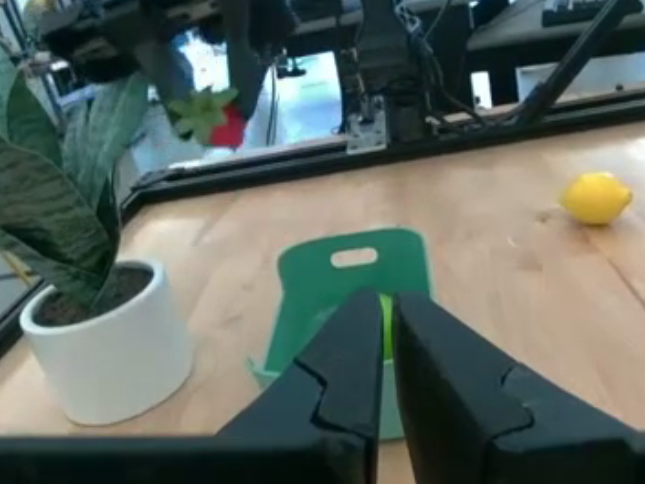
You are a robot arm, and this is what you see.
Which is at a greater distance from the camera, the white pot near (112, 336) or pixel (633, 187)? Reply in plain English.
Comparing the white pot near (112, 336) with pixel (633, 187), the object at greater depth is pixel (633, 187).

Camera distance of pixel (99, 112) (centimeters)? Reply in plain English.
Pixel (99, 112) lies at roughly 36.2 centimeters from the camera.

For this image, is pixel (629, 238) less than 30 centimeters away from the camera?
no

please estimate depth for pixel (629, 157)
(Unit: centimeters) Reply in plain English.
The distance from the camera to pixel (629, 157) is 59.4 centimeters.

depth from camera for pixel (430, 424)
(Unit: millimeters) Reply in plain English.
Pixel (430, 424) has a depth from the camera of 81 millimeters.

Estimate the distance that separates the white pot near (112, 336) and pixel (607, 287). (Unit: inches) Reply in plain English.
A straight line from the white pot near (112, 336) to pixel (607, 287) would be 12.9 inches long.

